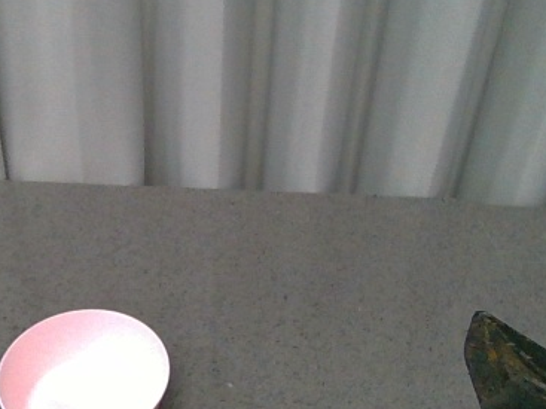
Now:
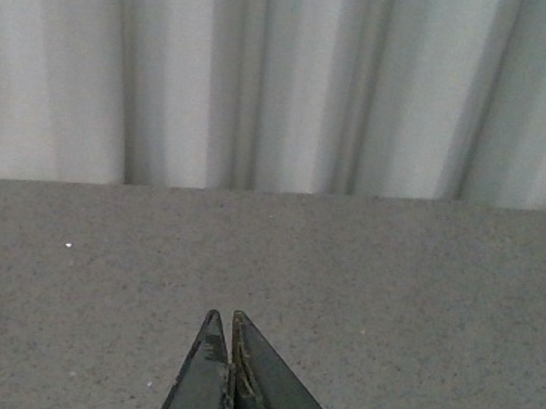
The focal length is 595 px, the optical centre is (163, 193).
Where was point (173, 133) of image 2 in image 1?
[188, 137]
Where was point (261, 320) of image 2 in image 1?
[269, 299]
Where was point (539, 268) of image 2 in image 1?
[523, 256]
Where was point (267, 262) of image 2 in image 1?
[273, 251]
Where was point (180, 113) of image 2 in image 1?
[195, 119]
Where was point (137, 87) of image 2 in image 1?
[156, 96]
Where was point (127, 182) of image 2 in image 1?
[146, 183]
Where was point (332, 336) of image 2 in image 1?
[331, 313]
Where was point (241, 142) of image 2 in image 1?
[251, 146]
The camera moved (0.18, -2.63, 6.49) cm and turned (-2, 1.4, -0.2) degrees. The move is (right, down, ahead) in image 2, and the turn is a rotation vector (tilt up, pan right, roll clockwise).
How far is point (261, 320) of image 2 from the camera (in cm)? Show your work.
Same point in image 1: (269, 299)
Lens distortion: small
Without the rotation = (269, 299) rotated by (2, -1.4, 0.2) degrees = (253, 278)
Disparity in y = 278 − 320 = -42 px
Pixels from centre = 278 − 193 = 85 px
Depth = (focal length × move down − pixels from centre × move ahead) ÷ disparity = (595 × (-2.63) − 85 × 6.49) ÷ (-42) = (-1564.85 − 551.65) ÷ (-42) = -2116.5 ÷ (-42) = 50.4 cm
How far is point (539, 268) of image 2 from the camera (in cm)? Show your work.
Same point in image 1: (523, 256)
Lens distortion: small
Without the rotation = (523, 256) rotated by (2, -1.4, 0.2) degrees = (502, 236)
Disparity in x = 502 − 539 = -37 px
Pixels from centre = 502 − 163 = 339 px
Depth = (focal length × move right − pixels from centre × move ahead) ÷ disparity = (595 × 0.18 − 339 × 6.49) ÷ (-37) = (107.1 − 2200.11) ÷ (-37) = -2093.01 ÷ (-37) = 56.6 cm
